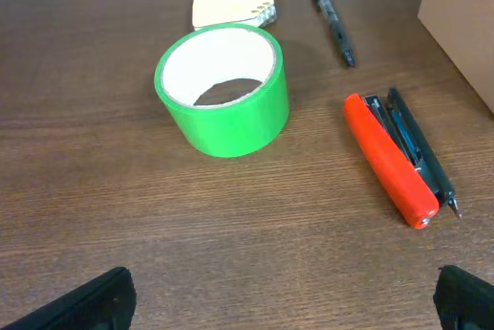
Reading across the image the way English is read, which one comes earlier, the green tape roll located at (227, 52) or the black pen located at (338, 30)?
the green tape roll
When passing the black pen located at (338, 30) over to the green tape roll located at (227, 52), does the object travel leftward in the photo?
yes
